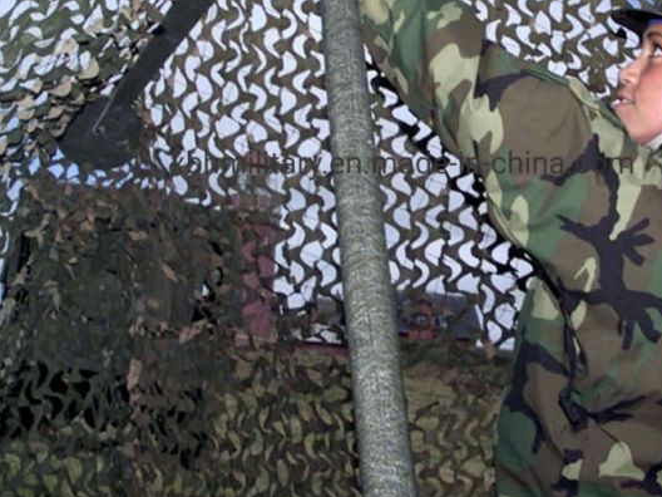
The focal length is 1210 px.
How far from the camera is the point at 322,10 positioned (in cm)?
196

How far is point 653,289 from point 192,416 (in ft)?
5.46

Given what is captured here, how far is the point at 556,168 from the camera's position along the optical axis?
155 centimetres

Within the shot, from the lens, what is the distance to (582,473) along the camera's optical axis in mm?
1624

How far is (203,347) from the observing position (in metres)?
3.03

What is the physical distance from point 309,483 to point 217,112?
91cm

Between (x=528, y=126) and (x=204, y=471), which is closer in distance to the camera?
(x=528, y=126)

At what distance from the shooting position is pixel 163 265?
3.07m

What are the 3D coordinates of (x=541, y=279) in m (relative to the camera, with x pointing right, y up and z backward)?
(0.30, -0.04, -1.72)

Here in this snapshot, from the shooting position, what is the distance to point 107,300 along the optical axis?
3.20 meters

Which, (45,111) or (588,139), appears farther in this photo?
(45,111)

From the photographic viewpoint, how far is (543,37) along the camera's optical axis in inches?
111

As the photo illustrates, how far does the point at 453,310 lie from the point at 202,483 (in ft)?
2.38

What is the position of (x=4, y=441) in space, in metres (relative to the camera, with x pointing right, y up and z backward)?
(-0.83, -0.49, -3.18)

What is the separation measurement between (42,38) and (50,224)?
1.96ft

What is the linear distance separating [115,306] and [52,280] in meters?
0.20

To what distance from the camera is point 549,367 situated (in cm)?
169

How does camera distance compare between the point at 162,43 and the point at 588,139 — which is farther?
the point at 162,43

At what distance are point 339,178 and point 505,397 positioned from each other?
406 mm

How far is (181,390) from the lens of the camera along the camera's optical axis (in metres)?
3.02

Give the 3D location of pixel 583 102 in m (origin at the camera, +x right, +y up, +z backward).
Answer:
(0.33, 0.19, -1.58)
